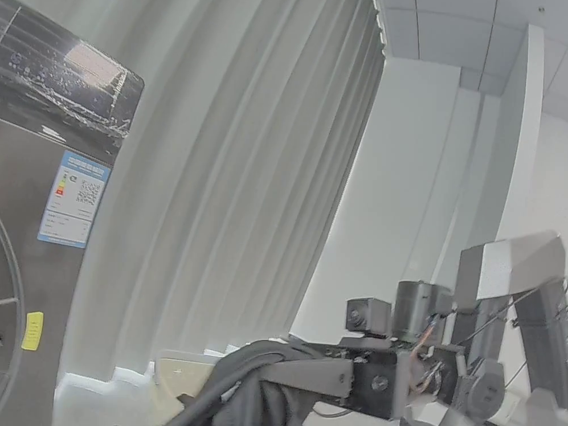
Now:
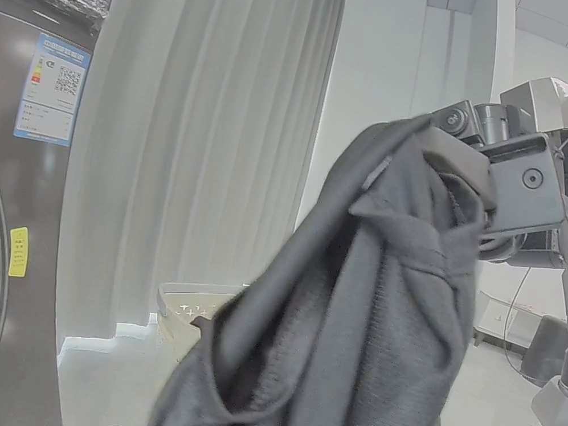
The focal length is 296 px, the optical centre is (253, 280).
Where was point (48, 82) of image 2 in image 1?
[70, 194]
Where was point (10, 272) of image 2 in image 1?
[24, 345]
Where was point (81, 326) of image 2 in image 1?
[83, 367]
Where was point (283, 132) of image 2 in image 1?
[304, 204]
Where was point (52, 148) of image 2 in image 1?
[70, 249]
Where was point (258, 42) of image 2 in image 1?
[289, 119]
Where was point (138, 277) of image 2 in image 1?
[144, 330]
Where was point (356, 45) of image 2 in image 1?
[386, 122]
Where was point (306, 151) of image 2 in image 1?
[327, 221]
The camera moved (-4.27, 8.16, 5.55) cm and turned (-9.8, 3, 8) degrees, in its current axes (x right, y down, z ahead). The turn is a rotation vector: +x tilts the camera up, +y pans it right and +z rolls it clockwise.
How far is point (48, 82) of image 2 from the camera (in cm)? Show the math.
Same point in image 1: (70, 194)
Lens distortion: too large to triangulate
Depth by eye: about 23.1 cm
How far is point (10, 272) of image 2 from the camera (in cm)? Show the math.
Same point in image 1: (24, 345)
Lens distortion: too large to triangulate
Depth by eye: about 26.8 cm
